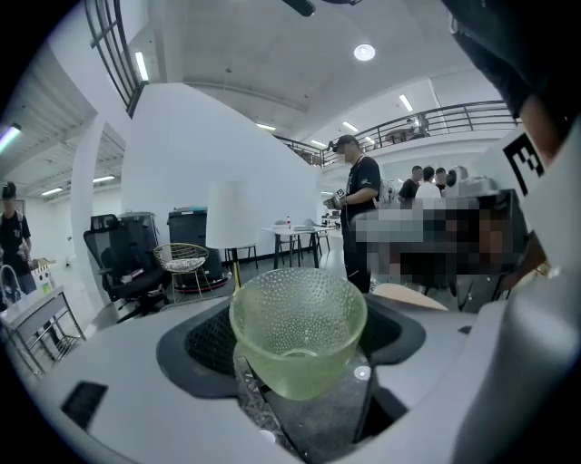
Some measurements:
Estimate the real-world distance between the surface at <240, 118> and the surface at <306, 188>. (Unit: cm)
221.0 cm
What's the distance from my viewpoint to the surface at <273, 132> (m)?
6.845 m
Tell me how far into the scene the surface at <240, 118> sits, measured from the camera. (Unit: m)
2.150 m
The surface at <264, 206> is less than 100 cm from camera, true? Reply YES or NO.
NO
